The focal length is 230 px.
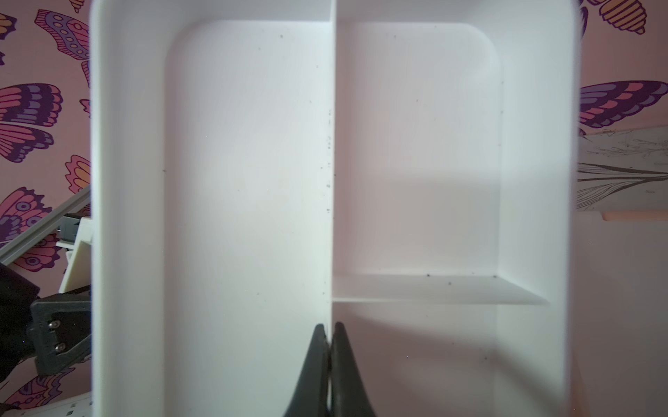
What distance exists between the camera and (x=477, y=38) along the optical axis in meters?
0.096

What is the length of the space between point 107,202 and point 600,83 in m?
0.720

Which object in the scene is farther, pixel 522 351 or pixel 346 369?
pixel 522 351

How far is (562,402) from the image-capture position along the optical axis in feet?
0.278

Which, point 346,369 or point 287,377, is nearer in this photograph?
point 346,369

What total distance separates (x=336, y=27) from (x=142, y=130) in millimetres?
83

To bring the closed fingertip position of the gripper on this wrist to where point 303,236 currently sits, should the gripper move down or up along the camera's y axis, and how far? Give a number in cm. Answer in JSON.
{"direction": "up", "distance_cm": 3.8}

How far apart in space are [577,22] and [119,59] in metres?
0.151

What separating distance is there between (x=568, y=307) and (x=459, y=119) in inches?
2.92

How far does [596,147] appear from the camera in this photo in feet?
1.483

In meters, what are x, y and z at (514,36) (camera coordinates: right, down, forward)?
(0.073, -0.061, 0.091)

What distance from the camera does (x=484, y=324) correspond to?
0.321ft

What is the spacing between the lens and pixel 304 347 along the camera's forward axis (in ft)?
0.329

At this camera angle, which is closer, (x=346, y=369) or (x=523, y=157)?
(x=346, y=369)

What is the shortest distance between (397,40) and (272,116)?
0.194ft

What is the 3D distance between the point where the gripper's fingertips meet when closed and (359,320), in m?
0.014

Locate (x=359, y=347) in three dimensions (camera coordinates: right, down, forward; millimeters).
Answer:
(14, 57, 100)

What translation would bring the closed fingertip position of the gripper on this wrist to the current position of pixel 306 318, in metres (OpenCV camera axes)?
(-0.010, -0.005, 0.005)

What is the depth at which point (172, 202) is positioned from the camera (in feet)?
0.311

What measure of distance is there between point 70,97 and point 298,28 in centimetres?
76.6

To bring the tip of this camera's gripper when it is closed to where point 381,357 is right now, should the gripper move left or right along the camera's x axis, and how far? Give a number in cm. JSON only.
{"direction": "right", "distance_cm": 2.2}

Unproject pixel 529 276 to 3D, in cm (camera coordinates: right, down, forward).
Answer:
(7.7, 2.6, 8.9)

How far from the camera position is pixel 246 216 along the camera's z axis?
0.318ft

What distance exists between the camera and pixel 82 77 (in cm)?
56.4

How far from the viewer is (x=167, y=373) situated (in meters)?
0.097
